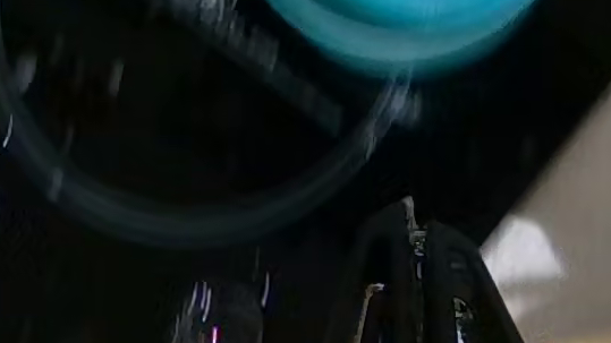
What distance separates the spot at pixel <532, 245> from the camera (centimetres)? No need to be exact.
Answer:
29 cm.
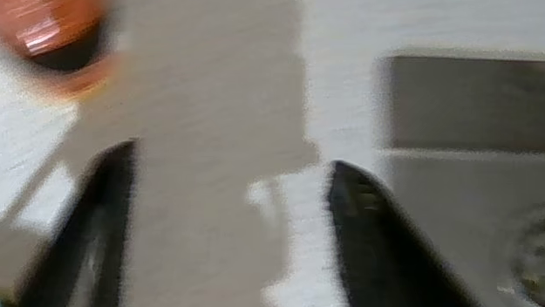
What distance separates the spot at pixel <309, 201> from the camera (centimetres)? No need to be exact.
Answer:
33 cm.
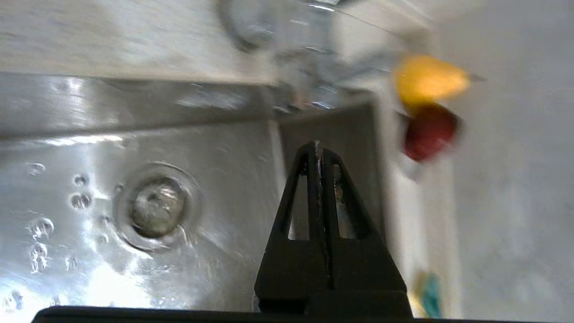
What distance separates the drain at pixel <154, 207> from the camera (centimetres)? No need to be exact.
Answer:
41 cm.
